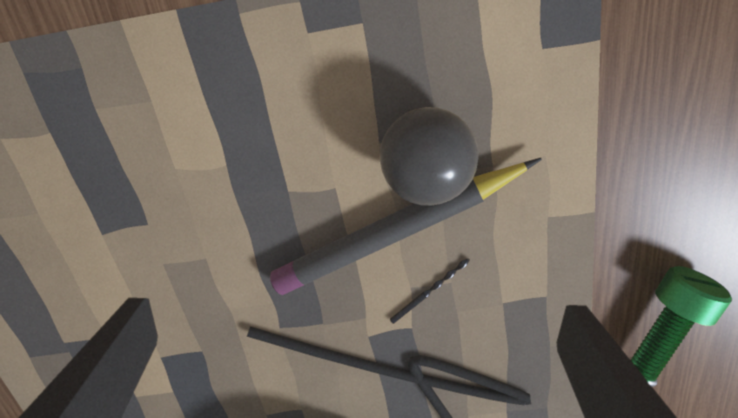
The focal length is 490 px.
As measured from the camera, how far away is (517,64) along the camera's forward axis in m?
0.220

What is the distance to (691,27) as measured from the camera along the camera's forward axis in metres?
0.213

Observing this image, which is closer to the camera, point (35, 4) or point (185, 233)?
point (35, 4)

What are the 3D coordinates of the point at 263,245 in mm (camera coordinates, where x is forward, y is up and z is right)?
(261, -19, -56)

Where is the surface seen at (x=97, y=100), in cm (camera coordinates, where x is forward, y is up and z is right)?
(22.7, 5.0, -12.6)

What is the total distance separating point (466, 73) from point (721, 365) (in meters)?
0.241

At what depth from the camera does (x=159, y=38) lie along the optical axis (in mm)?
215

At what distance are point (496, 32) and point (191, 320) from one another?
22.2cm

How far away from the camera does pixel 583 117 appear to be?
230mm

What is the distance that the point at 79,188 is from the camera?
0.247m

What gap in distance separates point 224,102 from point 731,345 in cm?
31.5

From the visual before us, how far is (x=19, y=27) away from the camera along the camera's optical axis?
21.4 cm

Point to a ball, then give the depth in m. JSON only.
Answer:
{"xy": [429, 156], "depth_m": 0.195}

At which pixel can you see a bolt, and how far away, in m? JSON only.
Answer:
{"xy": [680, 314], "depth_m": 0.248}

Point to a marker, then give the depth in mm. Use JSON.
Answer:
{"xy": [389, 231], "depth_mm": 242}

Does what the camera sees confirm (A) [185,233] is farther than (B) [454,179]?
Yes

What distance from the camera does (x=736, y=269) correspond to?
26.7cm

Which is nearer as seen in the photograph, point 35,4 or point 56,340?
point 35,4

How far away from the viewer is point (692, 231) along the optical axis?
25.7cm

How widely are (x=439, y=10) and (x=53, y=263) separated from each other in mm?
237
